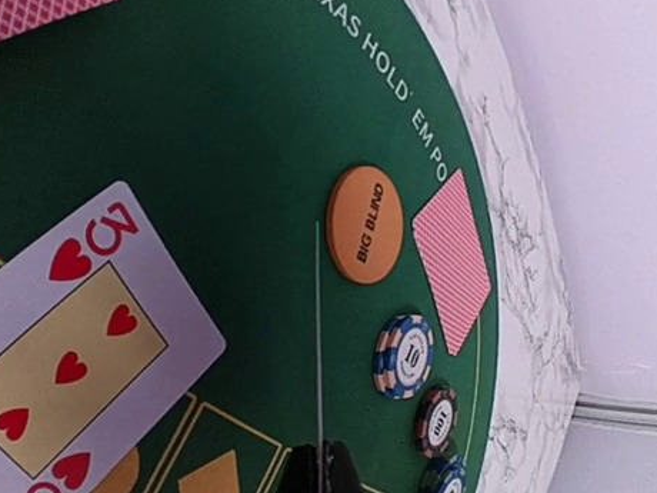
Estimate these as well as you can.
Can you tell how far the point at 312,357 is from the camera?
About 18.4 cm.
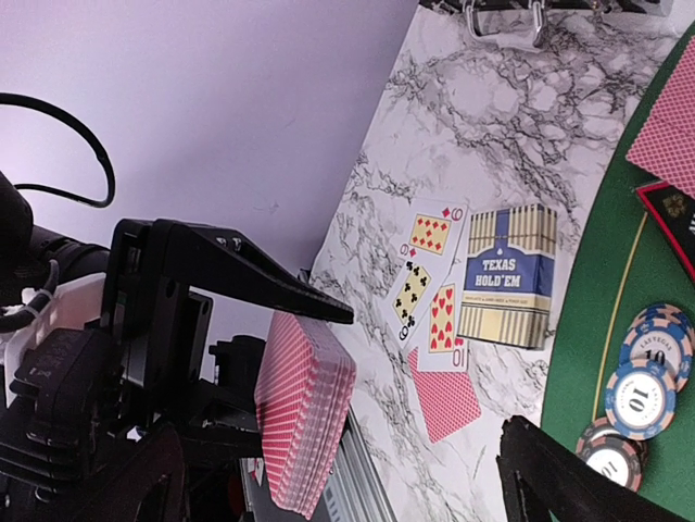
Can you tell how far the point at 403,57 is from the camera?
About 45.0 cm.
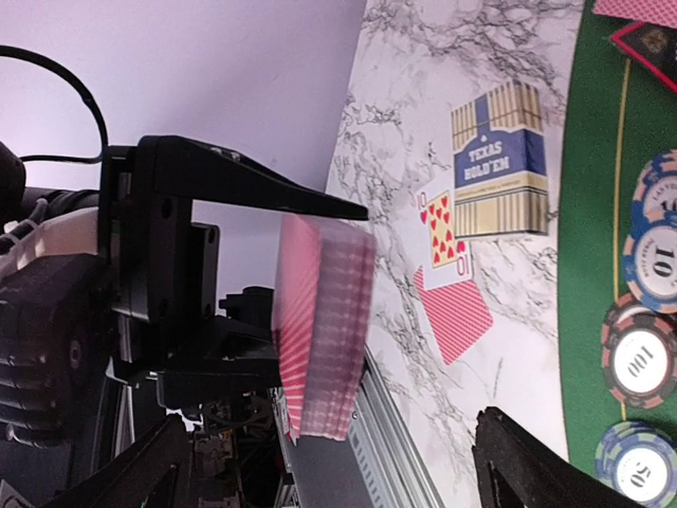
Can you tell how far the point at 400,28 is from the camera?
About 34.0 cm.
